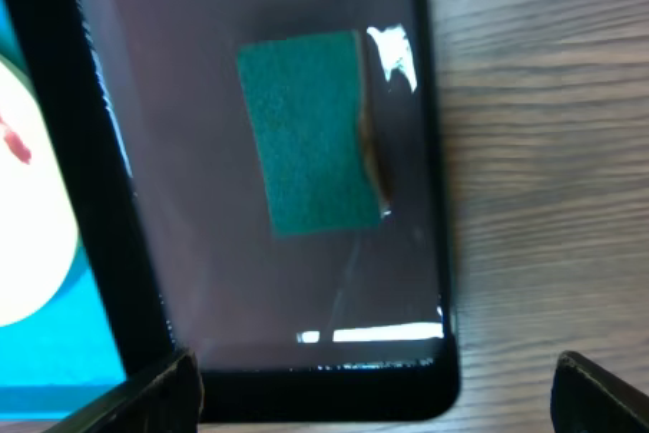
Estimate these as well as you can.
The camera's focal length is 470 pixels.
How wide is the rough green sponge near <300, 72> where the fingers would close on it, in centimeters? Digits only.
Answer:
4.9
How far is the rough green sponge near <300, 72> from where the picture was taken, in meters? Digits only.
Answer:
0.207
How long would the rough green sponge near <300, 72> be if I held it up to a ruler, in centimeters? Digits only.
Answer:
8.9
